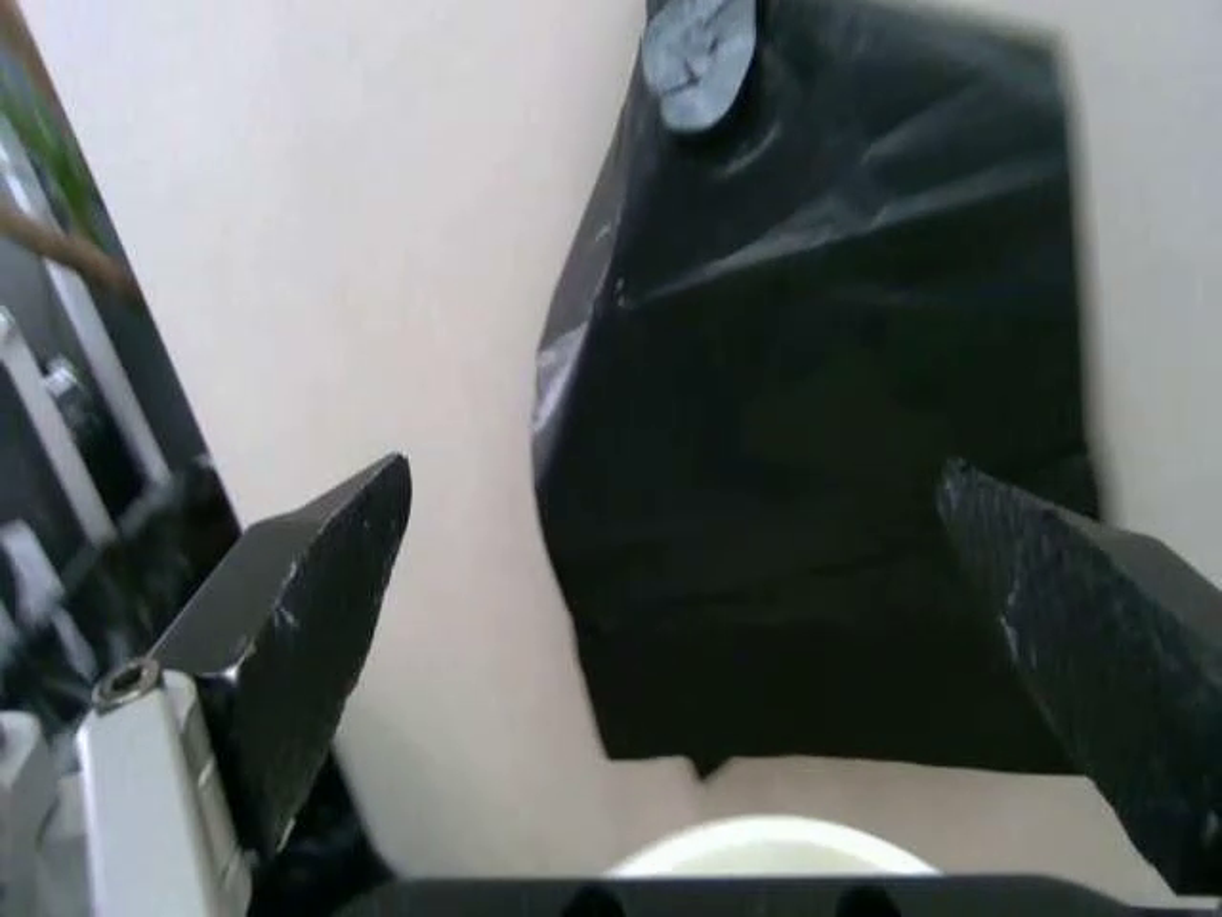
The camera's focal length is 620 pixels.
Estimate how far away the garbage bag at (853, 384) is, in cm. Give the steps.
Real size ≈ 28.7 cm
Edge pixels: (537, 383), (1079, 386)
Size in the image = √((1079 − 537)² + (386 − 383)²) = 542 px
Depth = focal length × real size / size in the image = 620 × 28.7 / 542 = 32.8 cm
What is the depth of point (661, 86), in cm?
32.3
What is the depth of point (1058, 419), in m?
0.284
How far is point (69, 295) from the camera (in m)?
1.061
